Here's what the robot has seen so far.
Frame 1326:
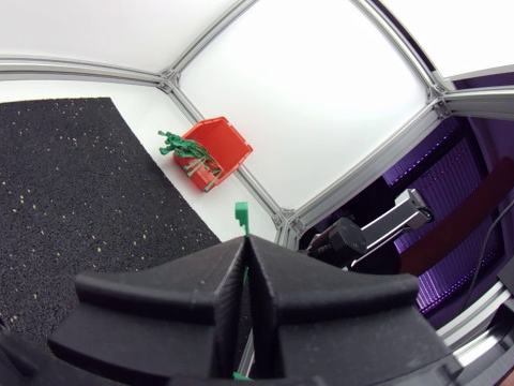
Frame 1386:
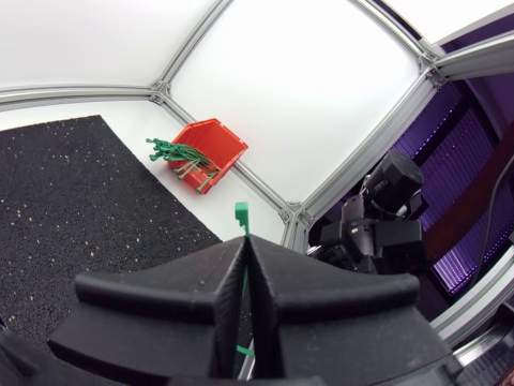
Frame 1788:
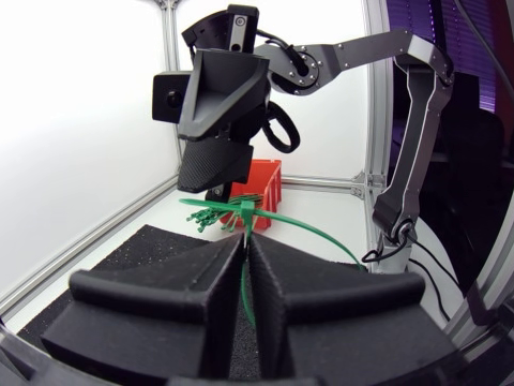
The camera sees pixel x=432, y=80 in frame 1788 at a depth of 0.281 m.
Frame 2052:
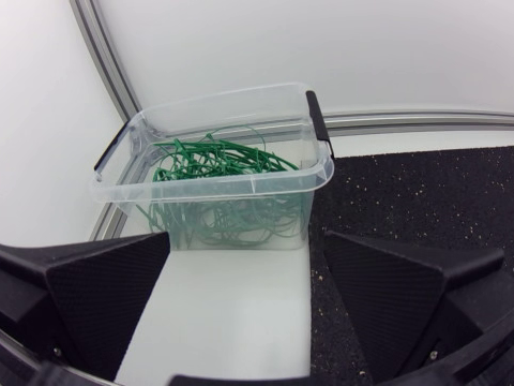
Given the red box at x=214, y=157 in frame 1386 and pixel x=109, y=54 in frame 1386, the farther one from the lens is the red box at x=214, y=157 in frame 1386.
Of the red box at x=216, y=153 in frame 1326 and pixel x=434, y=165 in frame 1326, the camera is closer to the red box at x=216, y=153 in frame 1326.
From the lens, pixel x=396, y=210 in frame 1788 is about 0.370 m away.
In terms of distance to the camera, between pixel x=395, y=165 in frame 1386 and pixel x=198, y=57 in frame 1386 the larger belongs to pixel x=198, y=57 in frame 1386.
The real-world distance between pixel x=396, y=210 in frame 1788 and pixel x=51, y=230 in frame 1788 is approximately 0.782 m.
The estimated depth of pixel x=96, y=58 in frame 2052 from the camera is 0.369 m.
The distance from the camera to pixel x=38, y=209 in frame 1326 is 0.222 m.
